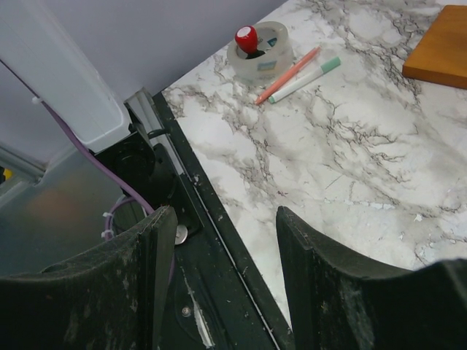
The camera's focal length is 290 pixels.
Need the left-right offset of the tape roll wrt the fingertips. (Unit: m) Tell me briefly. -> Best guess: 0.045 m to the right.
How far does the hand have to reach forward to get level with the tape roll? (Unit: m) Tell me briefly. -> I'd say 0.356 m.
